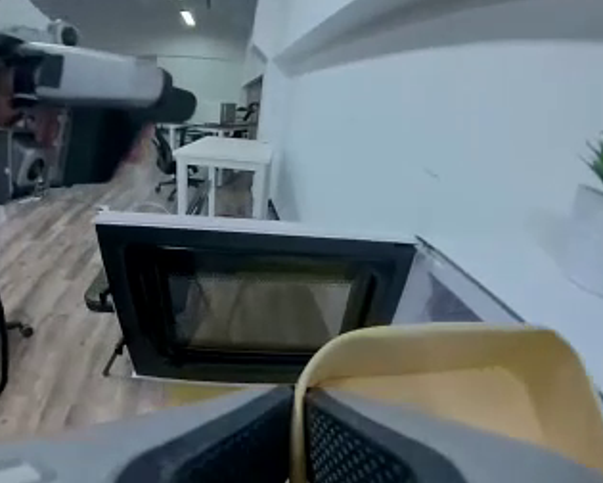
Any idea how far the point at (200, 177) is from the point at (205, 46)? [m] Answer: 2.805 m
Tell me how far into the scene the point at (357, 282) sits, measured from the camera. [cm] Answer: 33.0 cm
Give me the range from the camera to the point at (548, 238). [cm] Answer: 42.8 cm
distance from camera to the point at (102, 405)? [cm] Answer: 91.5 cm
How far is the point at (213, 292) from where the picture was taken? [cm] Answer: 32.6 cm
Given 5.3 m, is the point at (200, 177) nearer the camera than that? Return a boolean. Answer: true
